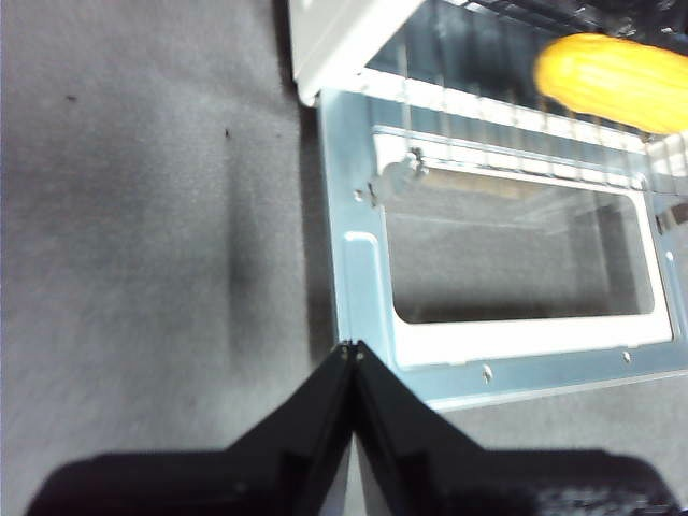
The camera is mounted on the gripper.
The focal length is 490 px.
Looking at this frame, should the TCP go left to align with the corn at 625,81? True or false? false
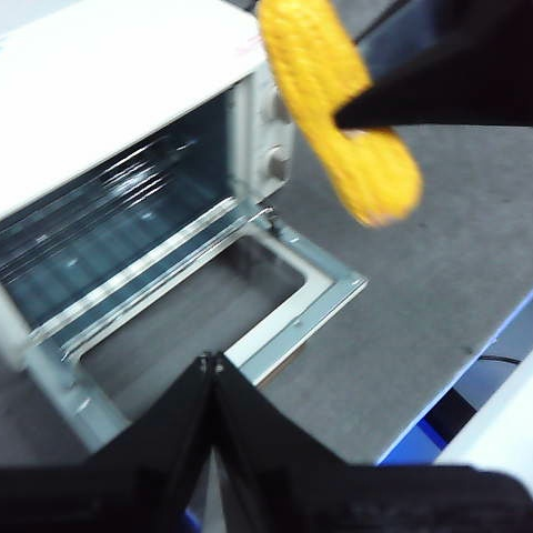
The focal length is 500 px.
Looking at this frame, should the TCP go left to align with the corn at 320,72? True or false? false
